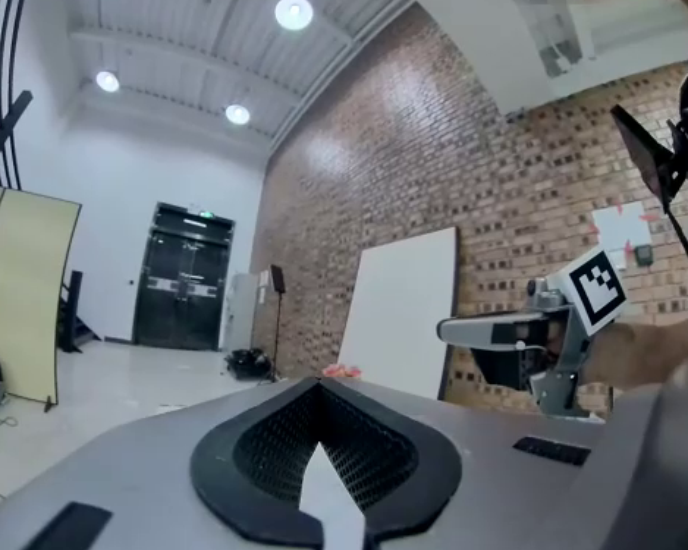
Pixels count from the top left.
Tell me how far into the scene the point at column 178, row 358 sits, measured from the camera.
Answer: About 3.40 metres
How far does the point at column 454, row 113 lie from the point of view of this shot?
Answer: About 1.54 metres
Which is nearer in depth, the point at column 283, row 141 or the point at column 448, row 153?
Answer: The point at column 448, row 153
